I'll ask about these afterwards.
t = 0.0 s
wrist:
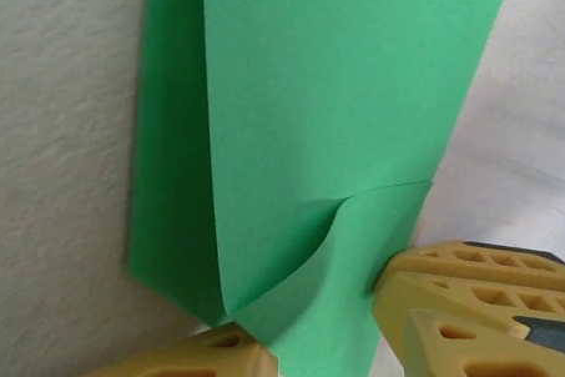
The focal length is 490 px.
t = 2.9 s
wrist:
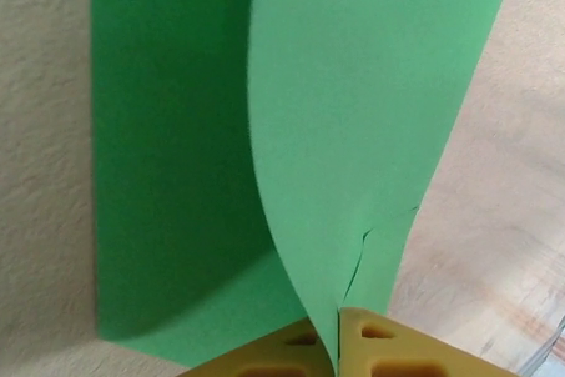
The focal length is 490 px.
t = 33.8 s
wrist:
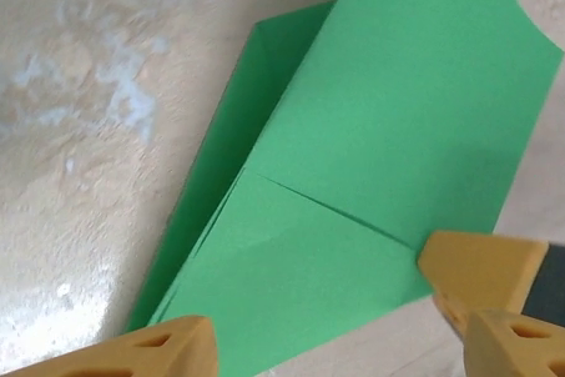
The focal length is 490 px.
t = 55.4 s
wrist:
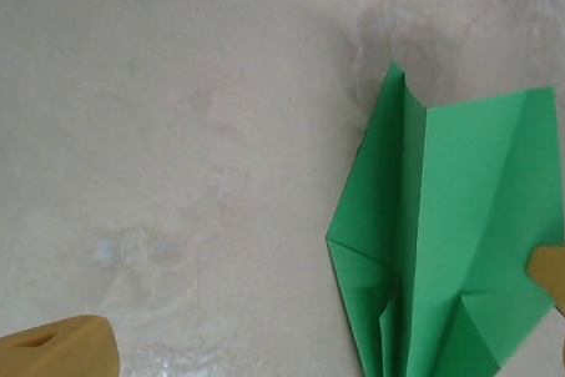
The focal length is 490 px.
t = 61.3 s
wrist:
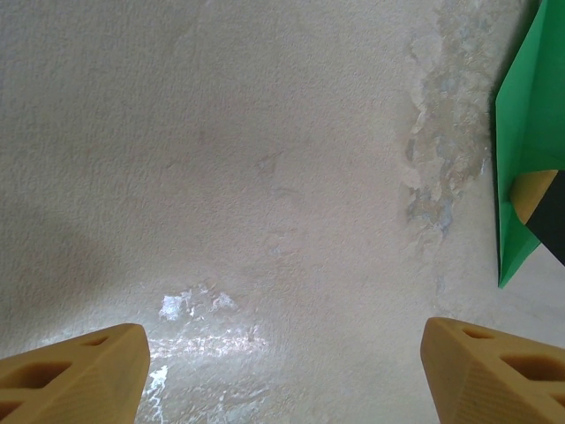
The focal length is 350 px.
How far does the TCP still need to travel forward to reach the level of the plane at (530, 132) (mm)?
151 millimeters
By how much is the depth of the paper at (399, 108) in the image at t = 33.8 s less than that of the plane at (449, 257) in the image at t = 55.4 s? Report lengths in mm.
66 millimeters
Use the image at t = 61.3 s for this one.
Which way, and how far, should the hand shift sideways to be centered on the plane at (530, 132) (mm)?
right: 160 millimeters
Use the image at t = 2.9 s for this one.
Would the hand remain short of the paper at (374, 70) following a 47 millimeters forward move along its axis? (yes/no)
no
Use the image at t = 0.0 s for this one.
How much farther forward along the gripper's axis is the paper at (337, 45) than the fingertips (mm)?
20 millimeters
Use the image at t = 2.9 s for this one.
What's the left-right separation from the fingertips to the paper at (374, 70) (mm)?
right: 7 millimeters
